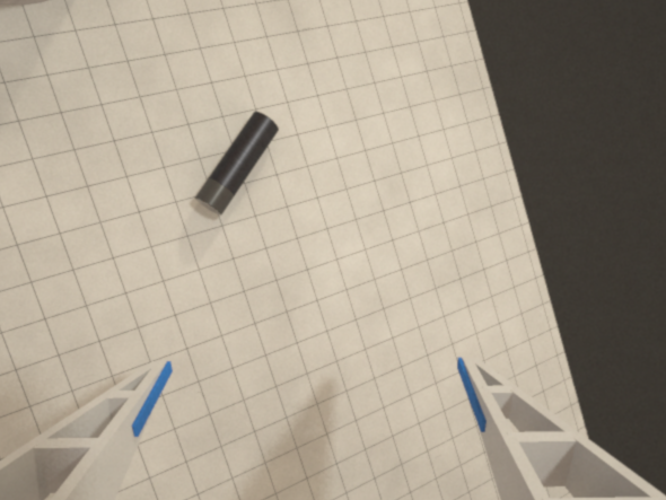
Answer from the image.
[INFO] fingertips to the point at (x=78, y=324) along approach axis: 48 mm
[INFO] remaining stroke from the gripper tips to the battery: 85 mm
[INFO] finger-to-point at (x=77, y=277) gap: 120 mm
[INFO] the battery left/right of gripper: Left
